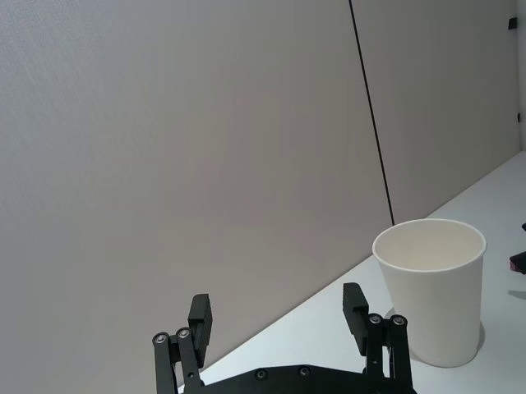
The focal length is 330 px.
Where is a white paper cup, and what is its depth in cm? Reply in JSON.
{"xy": [430, 258], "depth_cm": 31.4}
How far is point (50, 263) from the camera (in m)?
0.276
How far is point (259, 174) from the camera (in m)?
0.373
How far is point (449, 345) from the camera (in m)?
0.275
